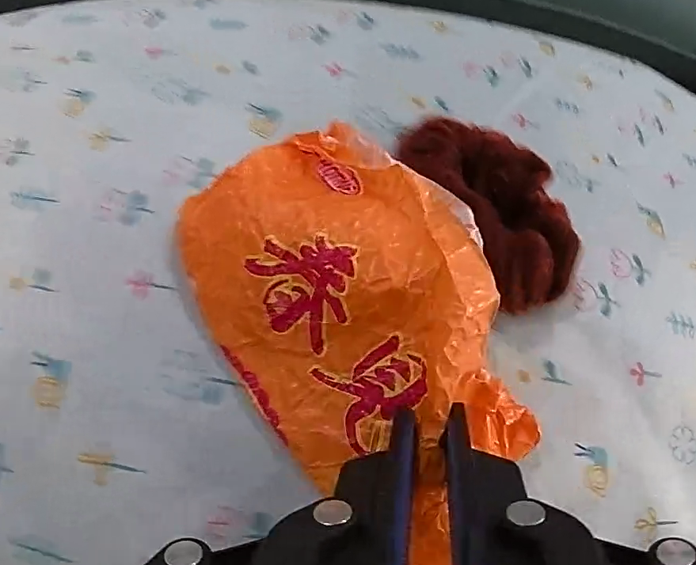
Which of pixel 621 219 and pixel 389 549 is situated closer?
pixel 389 549

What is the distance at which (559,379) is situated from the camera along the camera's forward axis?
0.549 ft

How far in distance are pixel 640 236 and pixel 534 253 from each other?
0.089 metres

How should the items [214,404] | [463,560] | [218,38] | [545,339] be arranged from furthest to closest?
[218,38] → [545,339] → [214,404] → [463,560]

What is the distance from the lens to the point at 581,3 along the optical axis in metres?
0.557

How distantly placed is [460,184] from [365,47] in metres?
0.118

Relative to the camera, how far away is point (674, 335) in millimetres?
183

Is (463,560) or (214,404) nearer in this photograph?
(463,560)

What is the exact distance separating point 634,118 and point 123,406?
310 mm

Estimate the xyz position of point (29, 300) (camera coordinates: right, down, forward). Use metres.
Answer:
(-0.121, 0.006, 0.155)

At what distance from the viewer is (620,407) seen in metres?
0.164

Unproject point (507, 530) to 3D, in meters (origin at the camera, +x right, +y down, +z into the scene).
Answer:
(0.025, 0.041, 0.070)

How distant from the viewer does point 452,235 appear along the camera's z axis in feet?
0.455

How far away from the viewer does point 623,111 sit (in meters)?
0.255

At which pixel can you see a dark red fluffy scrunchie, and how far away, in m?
[500, 214], 0.177 m

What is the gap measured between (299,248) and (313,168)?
3.0cm

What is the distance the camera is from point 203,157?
0.636ft

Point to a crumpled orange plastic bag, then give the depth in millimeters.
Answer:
(333, 285), 137 millimeters

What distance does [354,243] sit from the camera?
139mm
